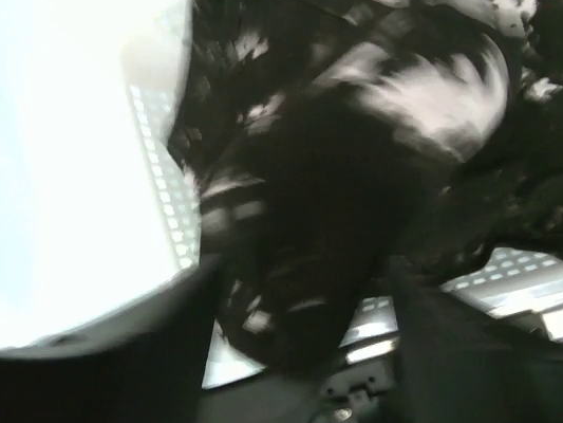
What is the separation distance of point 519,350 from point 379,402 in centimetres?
21.5

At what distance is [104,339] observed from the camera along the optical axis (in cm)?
7.5

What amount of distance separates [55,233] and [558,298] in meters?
0.483

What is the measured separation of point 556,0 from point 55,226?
472mm

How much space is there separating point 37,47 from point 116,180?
164mm

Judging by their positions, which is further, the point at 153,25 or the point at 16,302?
the point at 16,302

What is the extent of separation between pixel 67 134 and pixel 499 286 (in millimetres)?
430

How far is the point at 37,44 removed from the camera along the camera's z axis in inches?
17.37

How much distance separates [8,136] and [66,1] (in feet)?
0.509

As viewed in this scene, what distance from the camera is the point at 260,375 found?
1.291ft

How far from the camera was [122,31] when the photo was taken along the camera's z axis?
0.412 m

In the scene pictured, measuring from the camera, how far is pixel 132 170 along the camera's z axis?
16.50 inches

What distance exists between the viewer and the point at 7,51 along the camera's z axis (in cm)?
45.2

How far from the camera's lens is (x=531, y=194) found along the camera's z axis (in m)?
0.234

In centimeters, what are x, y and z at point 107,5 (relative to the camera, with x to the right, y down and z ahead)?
(-17.0, -20.1, 41.5)

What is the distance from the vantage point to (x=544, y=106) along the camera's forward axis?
222mm

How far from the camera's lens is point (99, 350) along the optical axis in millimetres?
65

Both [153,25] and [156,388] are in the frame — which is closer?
[156,388]

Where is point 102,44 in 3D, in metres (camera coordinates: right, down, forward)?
(-0.176, -0.165, 0.419)

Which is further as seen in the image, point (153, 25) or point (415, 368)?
point (153, 25)

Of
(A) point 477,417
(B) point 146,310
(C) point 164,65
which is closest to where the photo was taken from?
(A) point 477,417

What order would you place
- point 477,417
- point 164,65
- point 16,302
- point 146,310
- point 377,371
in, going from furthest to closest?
point 16,302, point 164,65, point 377,371, point 146,310, point 477,417

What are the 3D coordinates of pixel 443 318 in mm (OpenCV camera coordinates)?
(34, 23, 85)
